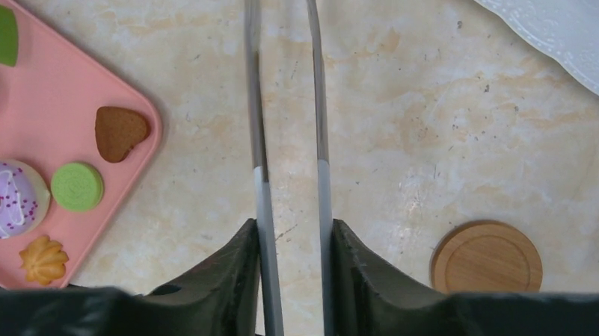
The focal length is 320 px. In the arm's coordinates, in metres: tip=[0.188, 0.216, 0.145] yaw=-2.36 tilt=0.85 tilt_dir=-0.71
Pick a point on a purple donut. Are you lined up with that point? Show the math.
Purple donut: pixel (16, 210)
Going straight down, the gripper lands at: (315, 201)
Gap right in the picture ~ -0.246 m
Gap up in the picture ~ -0.009 m
Picture right, in the arm's axes = (cos(yaw), sin(yaw)) = (cos(-2.36), sin(-2.36)) = (-0.710, -0.704)
Picture up, in the arm's axes = (-sin(yaw), cos(yaw)) = (0.704, -0.710)
Move = gap right * picture right + gap up * picture up = -0.246 * (-0.710, -0.704) + (-0.009) * (0.704, -0.710) = (0.168, 0.180) m
New position = tip + move = (0.188, 0.216) + (0.168, 0.180) = (0.356, 0.396) m
Distance to move = sqrt(0.168**2 + 0.180**2) = 0.246 m
Lined up (within 0.02 m)? 0.246 >= 0.02, so no
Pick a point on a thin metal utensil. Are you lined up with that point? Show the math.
Thin metal utensil: pixel (271, 296)
Going straight down, the gripper lands at: (315, 201)
Gap right in the picture ~ -0.008 m
Gap up in the picture ~ -0.025 m
Picture right, in the arm's axes = (cos(yaw), sin(yaw)) = (cos(-2.36), sin(-2.36)) = (-0.710, -0.704)
Picture up, in the arm's axes = (-sin(yaw), cos(yaw)) = (0.704, -0.710)
Move = gap right * picture right + gap up * picture up = -0.008 * (-0.710, -0.704) + (-0.025) * (0.704, -0.710) = (-0.012, 0.023) m
New position = tip + move = (0.188, 0.216) + (-0.012, 0.023) = (0.176, 0.239) m
Distance to move = sqrt((-0.012)**2 + 0.023**2) = 0.026 m
Lined up (within 0.02 m)? 0.026 >= 0.02, so no
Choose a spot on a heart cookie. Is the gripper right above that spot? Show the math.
Heart cookie: pixel (122, 126)
Going straight down, the gripper lands at: (315, 201)
Gap right in the picture ~ -0.164 m
Gap up in the picture ~ 0.063 m
Picture right, in the arm's axes = (cos(yaw), sin(yaw)) = (cos(-2.36), sin(-2.36)) = (-0.710, -0.704)
Picture up, in the arm's axes = (-sin(yaw), cos(yaw)) = (0.704, -0.710)
Move = gap right * picture right + gap up * picture up = -0.164 * (-0.710, -0.704) + 0.063 * (0.704, -0.710) = (0.161, 0.071) m
New position = tip + move = (0.188, 0.216) + (0.161, 0.071) = (0.349, 0.287) m
Distance to move = sqrt(0.161**2 + 0.071**2) = 0.176 m
Lined up (within 0.02 m)? 0.176 >= 0.02, so no
